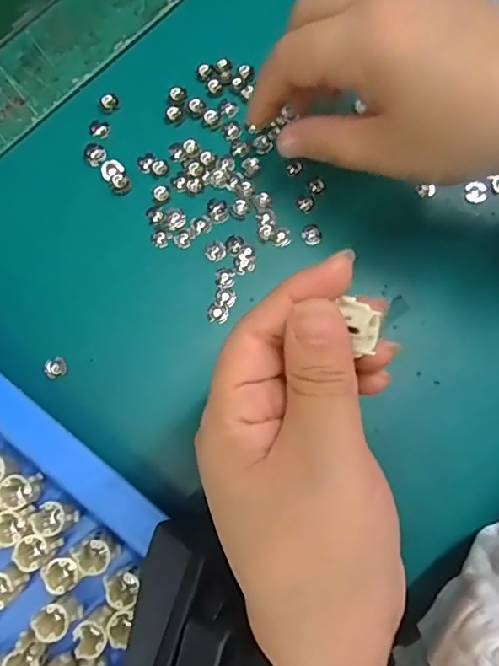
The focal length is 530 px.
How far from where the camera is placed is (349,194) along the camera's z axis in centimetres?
28.2

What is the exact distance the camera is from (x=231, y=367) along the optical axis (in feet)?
0.570

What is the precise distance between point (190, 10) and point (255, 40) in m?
0.041

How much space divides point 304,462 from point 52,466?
0.376ft

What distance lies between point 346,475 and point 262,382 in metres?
0.040

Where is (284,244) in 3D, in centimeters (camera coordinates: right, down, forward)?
(1.8, -4.6, 27.5)

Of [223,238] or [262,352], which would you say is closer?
[262,352]

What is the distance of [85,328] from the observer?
0.872 feet

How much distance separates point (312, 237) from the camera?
0.277 meters

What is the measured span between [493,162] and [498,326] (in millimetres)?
121

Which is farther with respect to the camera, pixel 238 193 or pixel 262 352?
pixel 238 193

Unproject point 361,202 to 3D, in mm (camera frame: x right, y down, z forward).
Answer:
(59, -69, 283)

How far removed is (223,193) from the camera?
10.88 inches

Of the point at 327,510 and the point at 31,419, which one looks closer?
the point at 327,510

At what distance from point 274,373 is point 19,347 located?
146 millimetres

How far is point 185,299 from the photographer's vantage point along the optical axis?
26.8 centimetres

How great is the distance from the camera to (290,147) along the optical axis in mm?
243

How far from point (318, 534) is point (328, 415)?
34 millimetres

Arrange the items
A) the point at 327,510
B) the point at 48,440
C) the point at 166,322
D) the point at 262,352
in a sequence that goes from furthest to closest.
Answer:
the point at 166,322, the point at 48,440, the point at 262,352, the point at 327,510

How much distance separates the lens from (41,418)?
0.219 metres

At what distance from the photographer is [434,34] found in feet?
0.605

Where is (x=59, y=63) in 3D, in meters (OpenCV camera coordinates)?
(-0.103, -0.146, 0.289)

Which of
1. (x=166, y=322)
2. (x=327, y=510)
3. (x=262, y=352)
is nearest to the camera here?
(x=327, y=510)
